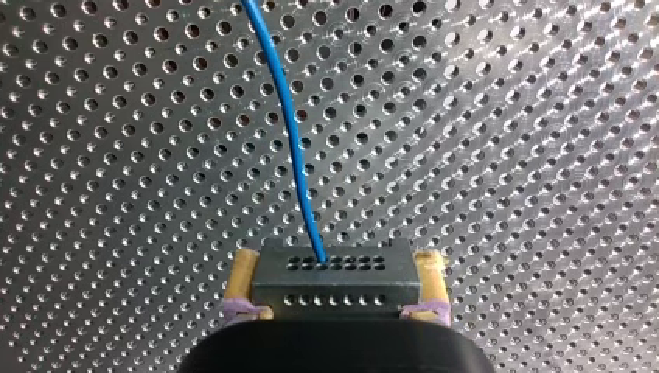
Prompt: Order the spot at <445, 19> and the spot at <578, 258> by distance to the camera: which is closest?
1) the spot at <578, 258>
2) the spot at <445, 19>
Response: 2)

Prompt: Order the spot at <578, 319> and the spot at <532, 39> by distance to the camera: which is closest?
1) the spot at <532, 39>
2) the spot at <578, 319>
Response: 1)

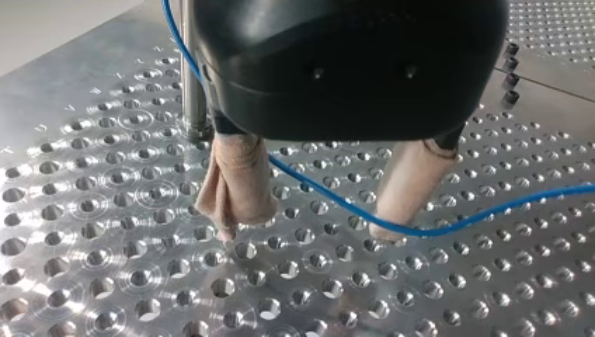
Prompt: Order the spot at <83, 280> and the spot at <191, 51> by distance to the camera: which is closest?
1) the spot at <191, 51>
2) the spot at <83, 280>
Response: 2)

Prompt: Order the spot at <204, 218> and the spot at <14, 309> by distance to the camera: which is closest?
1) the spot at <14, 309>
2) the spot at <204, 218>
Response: 1)

